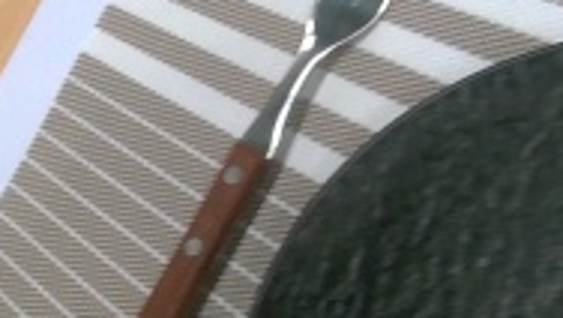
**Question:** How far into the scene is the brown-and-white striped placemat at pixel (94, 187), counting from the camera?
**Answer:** ~0.248 metres

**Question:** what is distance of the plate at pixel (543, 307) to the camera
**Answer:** ~0.171 metres

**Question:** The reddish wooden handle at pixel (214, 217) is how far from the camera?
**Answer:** ~0.211 metres

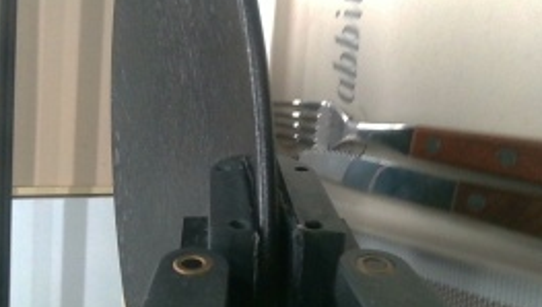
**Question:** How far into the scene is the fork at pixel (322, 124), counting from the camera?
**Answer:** ~0.246 metres

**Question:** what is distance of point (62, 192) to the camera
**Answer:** ~1.338 metres

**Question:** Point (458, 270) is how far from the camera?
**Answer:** ~0.183 metres

